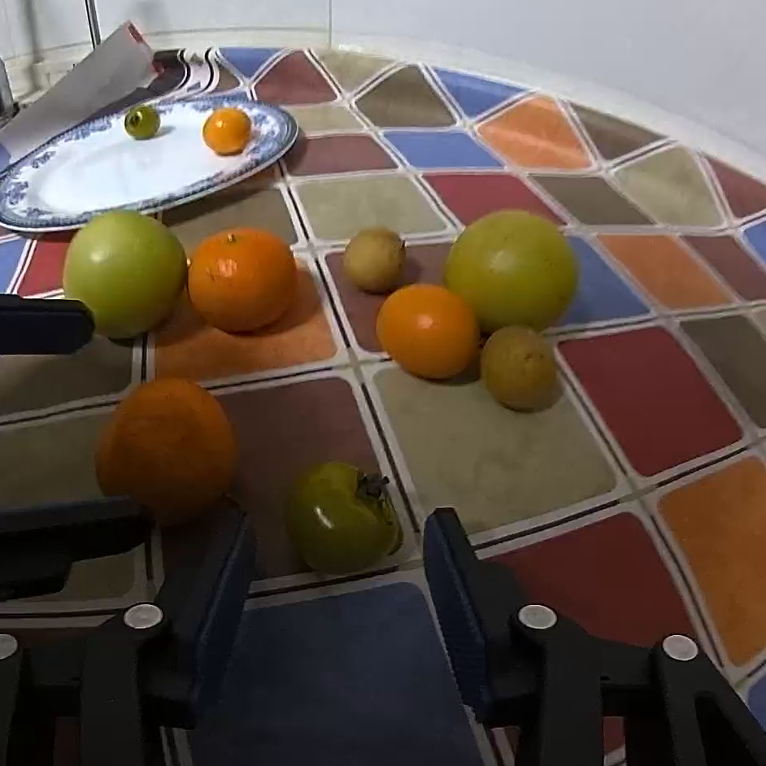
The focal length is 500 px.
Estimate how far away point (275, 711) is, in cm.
10.5
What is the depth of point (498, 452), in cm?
15.7
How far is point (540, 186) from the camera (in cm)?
28.7
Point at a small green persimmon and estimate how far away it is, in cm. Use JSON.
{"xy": [342, 516], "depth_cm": 11.8}
